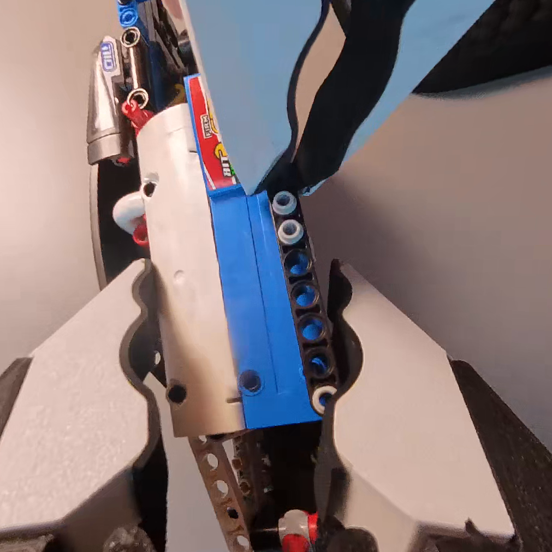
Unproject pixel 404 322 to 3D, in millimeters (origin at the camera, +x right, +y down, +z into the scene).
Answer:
(30, 12, 106)

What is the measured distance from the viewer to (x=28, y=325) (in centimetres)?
21.3

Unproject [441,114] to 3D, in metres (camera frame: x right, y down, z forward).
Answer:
(0.097, -0.094, 0.280)

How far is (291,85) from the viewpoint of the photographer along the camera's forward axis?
0.277 feet

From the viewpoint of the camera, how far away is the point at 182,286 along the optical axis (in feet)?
0.393

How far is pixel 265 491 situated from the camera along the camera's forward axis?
0.121 meters

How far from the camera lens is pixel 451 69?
0.897ft

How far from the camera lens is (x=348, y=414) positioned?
3.11 inches

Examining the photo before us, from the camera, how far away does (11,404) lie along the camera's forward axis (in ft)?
0.249

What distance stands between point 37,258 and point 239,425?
0.562 ft

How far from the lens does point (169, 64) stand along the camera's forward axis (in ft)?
0.507

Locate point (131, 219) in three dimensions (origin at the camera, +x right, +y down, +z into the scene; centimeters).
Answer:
(-4.7, -1.7, 13.9)

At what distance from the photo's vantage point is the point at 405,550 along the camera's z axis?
0.063 metres
